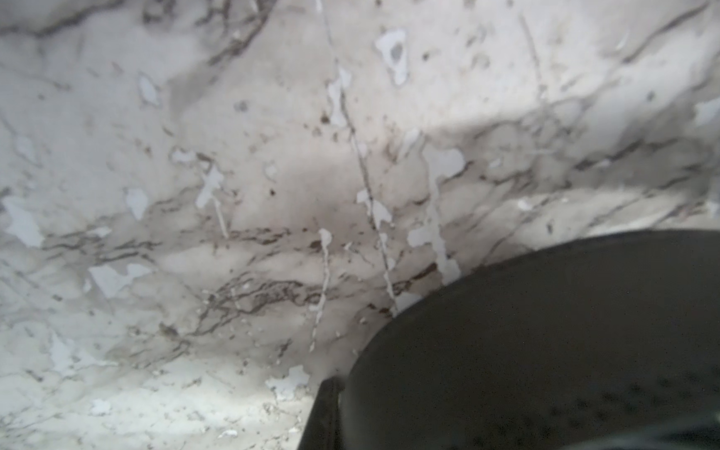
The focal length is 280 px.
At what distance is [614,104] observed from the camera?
2.68 inches

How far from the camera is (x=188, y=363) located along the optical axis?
0.088 metres

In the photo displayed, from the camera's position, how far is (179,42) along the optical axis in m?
0.058

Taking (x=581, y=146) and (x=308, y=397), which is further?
(x=308, y=397)

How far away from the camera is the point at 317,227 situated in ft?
0.245

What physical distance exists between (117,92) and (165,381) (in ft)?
0.275

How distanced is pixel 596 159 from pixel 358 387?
0.081 m

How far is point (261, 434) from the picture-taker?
10.2cm

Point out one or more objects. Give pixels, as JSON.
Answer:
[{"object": "coil", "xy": [551, 345]}]

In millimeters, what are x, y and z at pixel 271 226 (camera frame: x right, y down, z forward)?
(-24, 1, 74)

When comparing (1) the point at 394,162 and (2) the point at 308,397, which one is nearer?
(1) the point at 394,162

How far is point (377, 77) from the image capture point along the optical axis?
6.3 centimetres

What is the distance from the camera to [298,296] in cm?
8.1

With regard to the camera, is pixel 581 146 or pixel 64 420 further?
pixel 64 420

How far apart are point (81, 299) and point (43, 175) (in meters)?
0.034

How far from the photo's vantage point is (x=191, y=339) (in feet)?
0.278

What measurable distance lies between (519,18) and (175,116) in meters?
0.078

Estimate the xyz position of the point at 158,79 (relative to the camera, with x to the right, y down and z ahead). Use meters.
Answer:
(-0.044, -0.030, 0.060)
